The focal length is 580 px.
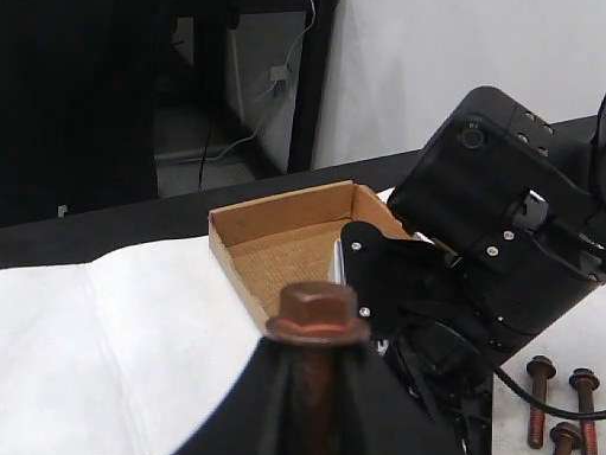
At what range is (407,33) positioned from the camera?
1.161m

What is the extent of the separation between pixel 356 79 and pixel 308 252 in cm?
90.6

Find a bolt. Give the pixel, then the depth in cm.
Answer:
(314, 311), 10.6 cm

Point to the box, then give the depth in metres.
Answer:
(279, 207), 0.544 metres

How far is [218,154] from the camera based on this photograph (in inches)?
76.53

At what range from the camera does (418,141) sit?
3.976 ft

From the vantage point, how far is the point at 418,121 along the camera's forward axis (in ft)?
3.928

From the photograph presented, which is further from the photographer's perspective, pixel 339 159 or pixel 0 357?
pixel 339 159

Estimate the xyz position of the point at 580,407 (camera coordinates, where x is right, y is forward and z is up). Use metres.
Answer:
(0.196, 0.419, -0.127)

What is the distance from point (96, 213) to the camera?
56.1 centimetres

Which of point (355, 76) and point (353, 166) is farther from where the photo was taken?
point (355, 76)

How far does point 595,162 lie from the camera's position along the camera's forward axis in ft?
0.817

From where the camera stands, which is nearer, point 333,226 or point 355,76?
point 333,226

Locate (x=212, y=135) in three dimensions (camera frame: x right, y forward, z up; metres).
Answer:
(-0.319, 2.068, 0.326)

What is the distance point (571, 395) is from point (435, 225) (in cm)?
24.2

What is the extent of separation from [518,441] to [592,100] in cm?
61.1

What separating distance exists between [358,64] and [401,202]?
3.667 ft

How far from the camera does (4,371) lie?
0.404 m

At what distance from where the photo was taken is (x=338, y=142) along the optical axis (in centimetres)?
149.1
